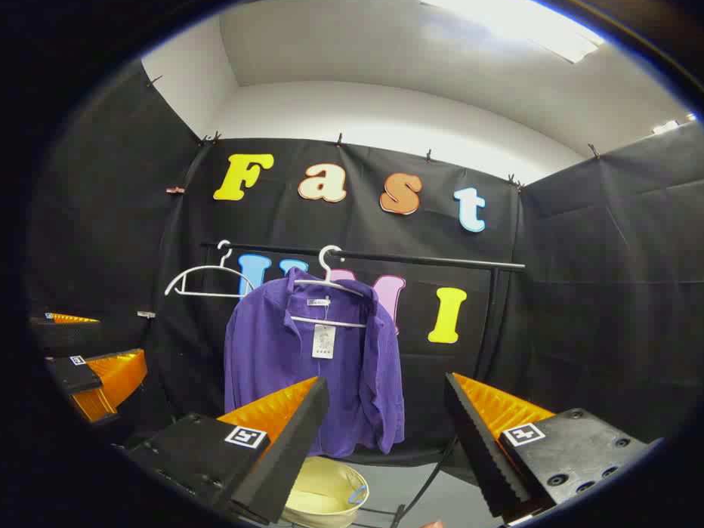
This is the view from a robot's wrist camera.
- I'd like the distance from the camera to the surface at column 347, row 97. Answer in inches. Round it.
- 55 in
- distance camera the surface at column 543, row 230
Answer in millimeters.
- 956 mm
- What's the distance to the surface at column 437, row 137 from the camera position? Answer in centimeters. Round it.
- 142 cm
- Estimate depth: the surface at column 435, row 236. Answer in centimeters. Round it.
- 110 cm
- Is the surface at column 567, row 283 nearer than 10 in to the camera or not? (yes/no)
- No
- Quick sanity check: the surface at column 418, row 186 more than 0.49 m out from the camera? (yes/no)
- Yes
